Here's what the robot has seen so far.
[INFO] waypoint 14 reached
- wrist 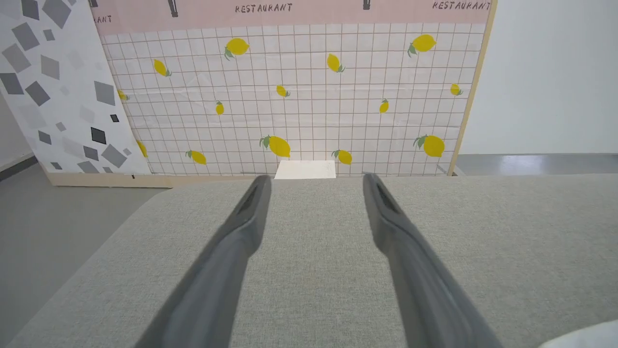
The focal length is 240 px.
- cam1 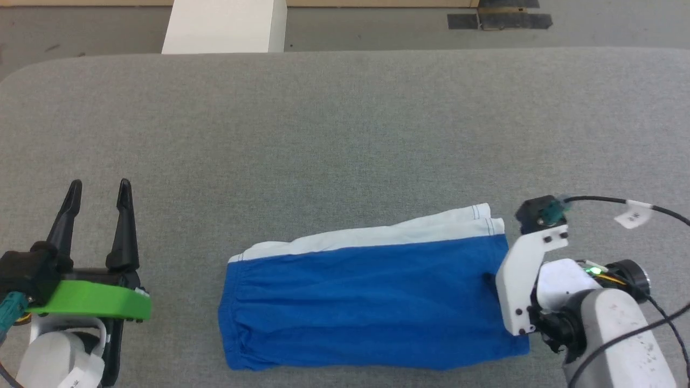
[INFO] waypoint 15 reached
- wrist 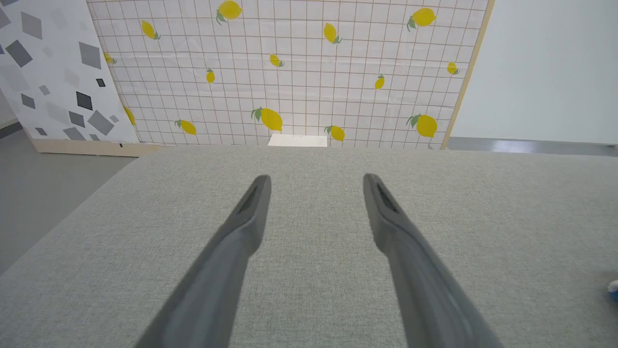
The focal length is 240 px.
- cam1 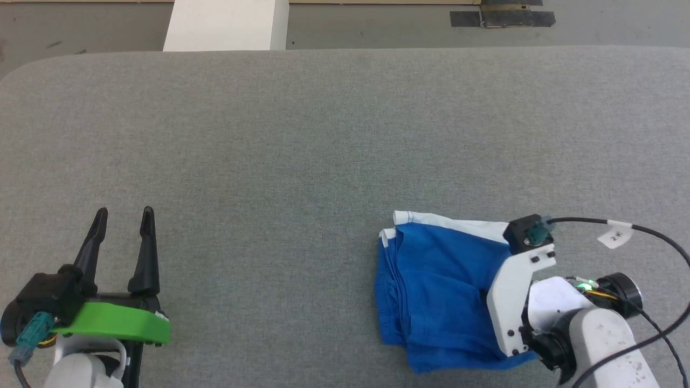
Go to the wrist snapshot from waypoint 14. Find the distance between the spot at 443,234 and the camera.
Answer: around 283 mm
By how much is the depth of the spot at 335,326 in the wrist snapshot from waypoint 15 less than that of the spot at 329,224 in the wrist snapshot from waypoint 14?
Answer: 137 mm
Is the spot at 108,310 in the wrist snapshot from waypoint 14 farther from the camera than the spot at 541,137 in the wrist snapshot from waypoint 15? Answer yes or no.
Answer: no
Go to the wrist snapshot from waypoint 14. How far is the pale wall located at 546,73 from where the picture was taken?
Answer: around 860 mm
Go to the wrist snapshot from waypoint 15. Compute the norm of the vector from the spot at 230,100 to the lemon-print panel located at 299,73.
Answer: around 274 mm
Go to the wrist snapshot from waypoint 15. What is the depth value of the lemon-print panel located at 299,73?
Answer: around 807 mm
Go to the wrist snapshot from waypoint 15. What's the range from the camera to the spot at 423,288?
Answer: around 57 mm
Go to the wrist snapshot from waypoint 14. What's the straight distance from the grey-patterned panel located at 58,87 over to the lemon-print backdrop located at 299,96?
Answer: around 911 mm
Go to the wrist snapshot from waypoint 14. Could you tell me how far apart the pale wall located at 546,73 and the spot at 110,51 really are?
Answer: around 1585 mm
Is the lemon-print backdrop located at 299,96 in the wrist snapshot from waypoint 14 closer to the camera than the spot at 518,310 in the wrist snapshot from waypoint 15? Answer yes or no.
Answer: no
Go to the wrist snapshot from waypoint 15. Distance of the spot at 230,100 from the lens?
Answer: around 871 mm
